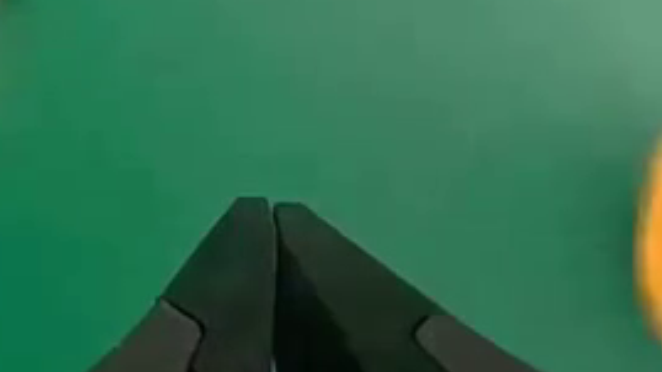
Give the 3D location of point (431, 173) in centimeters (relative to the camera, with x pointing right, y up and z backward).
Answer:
(3.3, 0.5, -27.9)

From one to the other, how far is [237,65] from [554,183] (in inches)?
4.61

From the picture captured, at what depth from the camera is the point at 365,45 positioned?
283mm

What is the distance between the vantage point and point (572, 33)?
0.263 m

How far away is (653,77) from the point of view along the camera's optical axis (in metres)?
0.258

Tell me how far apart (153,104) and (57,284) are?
8.7 centimetres

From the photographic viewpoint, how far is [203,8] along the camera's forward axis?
0.983 ft

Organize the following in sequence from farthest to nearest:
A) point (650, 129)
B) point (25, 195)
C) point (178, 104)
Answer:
point (25, 195), point (178, 104), point (650, 129)

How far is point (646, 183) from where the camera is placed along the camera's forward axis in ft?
0.857

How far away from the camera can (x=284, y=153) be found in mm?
294

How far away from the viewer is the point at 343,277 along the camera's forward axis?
0.276 ft

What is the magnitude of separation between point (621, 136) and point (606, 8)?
1.57 inches

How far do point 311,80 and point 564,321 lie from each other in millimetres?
114

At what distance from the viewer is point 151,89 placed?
1.011 feet

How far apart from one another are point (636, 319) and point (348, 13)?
13.3 centimetres

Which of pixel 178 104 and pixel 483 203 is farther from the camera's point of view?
pixel 178 104

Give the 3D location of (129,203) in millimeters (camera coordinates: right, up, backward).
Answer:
(-81, -7, -314)

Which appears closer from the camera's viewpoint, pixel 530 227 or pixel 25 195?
pixel 530 227

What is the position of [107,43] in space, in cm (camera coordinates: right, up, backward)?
(-9.1, 5.8, -31.3)

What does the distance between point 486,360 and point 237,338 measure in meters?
0.020

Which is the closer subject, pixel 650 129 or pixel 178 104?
pixel 650 129

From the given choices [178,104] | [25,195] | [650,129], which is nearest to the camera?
[650,129]

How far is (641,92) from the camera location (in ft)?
0.852
